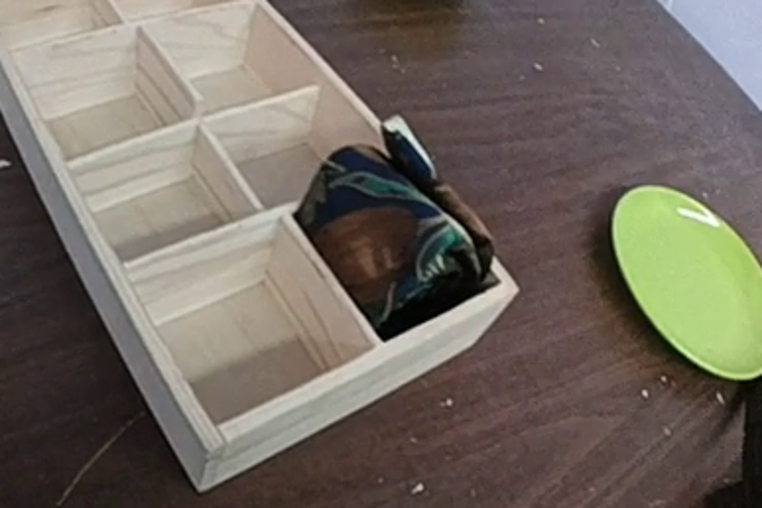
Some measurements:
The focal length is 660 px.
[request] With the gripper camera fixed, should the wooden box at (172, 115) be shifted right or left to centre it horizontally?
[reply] right
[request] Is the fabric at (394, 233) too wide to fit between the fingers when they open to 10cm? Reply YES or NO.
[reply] NO
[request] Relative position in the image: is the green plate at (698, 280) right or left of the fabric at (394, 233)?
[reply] right
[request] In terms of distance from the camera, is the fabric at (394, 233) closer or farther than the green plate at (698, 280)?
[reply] closer
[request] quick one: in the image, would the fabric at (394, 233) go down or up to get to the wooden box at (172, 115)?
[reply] up
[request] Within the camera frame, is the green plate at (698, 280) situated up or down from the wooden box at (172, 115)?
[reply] down
